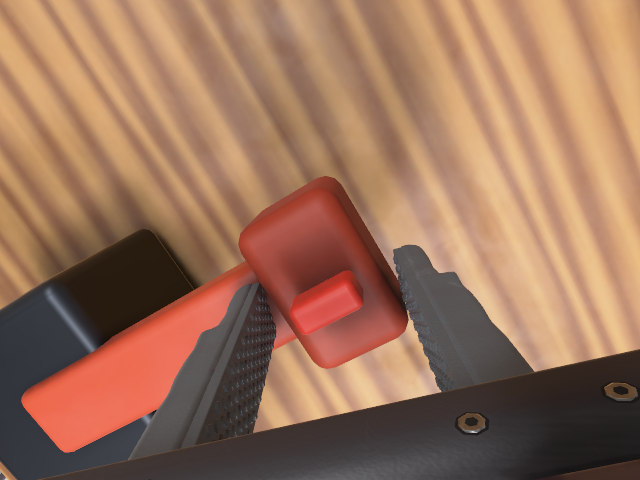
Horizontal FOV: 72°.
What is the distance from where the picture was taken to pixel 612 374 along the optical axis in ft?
0.213

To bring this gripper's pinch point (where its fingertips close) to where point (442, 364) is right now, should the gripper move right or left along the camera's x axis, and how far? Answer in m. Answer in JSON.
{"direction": "right", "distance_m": 0.022}

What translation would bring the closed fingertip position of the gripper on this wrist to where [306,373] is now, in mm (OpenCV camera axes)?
(-15, 76, 140)

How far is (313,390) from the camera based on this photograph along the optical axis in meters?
0.328

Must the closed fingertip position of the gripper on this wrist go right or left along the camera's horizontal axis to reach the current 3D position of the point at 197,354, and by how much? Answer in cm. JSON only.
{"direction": "left", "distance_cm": 4.2}

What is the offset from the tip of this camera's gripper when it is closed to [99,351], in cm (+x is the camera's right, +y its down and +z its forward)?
(-10.8, 3.0, 2.2)

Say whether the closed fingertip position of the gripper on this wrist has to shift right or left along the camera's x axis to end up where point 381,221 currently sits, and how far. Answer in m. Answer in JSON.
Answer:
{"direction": "right", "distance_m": 0.034}

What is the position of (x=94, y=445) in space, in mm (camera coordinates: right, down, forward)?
(-115, 105, 227)

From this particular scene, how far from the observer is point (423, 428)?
0.065 m

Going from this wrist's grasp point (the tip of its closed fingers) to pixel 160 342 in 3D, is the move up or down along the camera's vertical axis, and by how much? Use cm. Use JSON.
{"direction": "down", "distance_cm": 2.4}

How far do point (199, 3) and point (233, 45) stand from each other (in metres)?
0.030

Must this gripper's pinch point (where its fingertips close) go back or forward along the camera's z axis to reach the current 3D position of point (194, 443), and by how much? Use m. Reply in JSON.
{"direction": "back", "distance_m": 0.091}

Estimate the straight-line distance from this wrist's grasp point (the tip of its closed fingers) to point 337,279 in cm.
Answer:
3.1

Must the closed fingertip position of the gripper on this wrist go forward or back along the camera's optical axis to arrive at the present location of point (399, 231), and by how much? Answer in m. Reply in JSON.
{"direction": "forward", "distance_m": 0.103}

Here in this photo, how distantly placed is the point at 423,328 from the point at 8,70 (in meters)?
0.306

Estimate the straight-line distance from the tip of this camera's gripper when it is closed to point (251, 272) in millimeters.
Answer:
35

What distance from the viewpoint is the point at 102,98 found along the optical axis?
0.281 meters

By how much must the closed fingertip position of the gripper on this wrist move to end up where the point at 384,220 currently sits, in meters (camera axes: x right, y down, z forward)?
(0.036, -0.034, 0.102)

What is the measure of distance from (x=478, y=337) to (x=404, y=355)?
0.220 metres

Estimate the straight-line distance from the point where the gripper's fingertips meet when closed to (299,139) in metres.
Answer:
0.126
